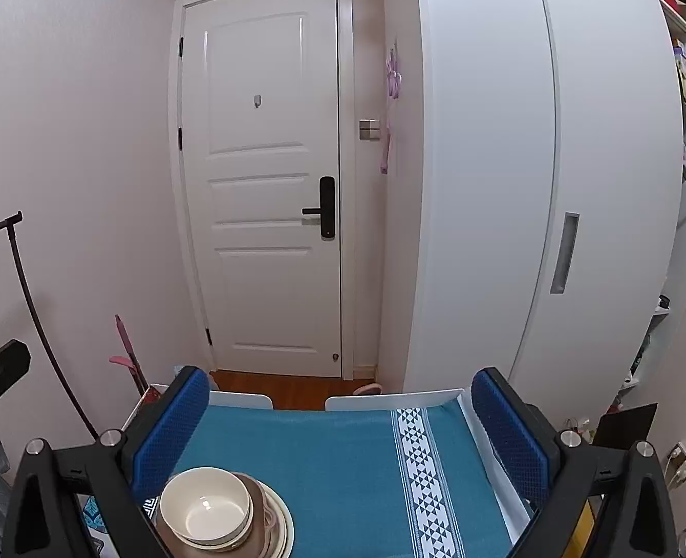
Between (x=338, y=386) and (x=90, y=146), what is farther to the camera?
(x=338, y=386)

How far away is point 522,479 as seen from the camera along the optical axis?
0.07m

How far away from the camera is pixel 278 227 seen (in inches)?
53.46

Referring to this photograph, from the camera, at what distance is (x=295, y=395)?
4.888 feet

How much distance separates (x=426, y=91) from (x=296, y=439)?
2.241 feet

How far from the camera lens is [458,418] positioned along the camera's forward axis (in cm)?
49.1

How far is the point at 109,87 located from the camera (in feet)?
2.27

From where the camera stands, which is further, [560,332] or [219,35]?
[219,35]

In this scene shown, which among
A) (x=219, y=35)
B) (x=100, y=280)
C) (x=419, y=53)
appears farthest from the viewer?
(x=219, y=35)

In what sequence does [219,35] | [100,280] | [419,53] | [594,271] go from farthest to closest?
[219,35] > [100,280] > [594,271] > [419,53]

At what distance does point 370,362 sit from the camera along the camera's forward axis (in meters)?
1.61

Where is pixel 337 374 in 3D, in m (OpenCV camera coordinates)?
(-0.031, 0.517, 1.642)

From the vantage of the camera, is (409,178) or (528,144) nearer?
(528,144)

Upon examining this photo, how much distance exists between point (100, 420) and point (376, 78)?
166.5 centimetres

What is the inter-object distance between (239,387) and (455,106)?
156.0cm

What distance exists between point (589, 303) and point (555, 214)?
11.91 inches

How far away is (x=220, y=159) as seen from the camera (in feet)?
4.08

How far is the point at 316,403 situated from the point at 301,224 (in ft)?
2.80

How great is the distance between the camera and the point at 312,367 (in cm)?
163.4

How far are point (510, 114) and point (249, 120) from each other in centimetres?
104.9

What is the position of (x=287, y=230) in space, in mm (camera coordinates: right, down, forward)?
(-245, -215, 1361)

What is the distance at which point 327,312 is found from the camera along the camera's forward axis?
1.51 meters

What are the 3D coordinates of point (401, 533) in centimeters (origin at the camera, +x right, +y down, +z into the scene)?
(7.8, 33.0, 30.4)
